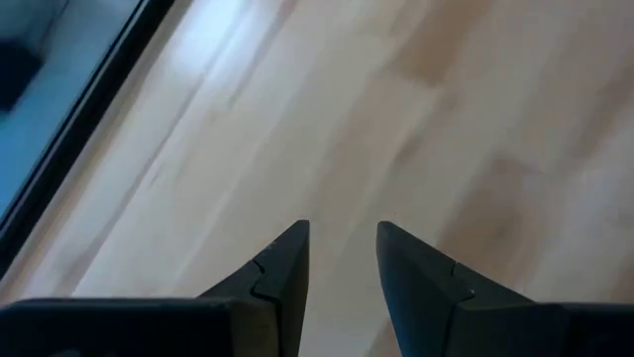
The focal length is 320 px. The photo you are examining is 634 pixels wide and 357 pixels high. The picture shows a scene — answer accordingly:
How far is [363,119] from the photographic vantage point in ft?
0.69

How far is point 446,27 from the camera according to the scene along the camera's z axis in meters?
0.20

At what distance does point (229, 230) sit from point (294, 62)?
13.1 cm

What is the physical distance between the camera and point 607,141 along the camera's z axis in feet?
0.52

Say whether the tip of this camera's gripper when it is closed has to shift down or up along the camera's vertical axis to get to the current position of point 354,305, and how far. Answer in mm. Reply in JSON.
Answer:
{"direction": "down", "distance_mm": 52}

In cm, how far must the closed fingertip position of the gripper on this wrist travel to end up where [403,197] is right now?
8.9

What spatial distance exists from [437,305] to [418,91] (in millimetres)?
161

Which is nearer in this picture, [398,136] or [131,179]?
[398,136]

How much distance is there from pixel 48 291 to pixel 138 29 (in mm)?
253

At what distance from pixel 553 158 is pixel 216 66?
0.805 feet

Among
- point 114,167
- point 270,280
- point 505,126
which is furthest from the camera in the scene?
point 114,167

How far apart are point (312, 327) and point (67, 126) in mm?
291

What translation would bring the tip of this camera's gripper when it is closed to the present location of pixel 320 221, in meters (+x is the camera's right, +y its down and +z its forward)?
(-0.010, 0.006, 0.093)

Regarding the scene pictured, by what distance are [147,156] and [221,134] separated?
0.08 metres

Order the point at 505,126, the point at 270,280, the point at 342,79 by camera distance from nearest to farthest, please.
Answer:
1. the point at 270,280
2. the point at 505,126
3. the point at 342,79

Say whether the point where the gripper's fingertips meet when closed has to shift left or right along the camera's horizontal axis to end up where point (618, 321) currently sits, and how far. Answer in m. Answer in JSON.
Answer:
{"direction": "right", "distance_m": 0.024}

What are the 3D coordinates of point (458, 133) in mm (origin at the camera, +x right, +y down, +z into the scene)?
(80, -28, 186)

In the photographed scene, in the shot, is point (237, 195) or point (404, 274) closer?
point (404, 274)

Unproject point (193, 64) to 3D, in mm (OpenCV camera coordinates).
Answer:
(-109, -101, 277)

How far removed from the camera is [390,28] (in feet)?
0.71

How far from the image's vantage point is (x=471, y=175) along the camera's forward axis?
0.18 metres

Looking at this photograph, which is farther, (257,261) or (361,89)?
(361,89)

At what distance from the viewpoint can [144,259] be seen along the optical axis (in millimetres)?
247

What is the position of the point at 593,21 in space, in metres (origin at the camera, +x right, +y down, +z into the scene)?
(0.150, -0.088, 0.174)

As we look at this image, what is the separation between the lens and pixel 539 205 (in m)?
0.16

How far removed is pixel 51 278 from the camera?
0.28 metres

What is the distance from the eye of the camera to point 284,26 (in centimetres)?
25.0
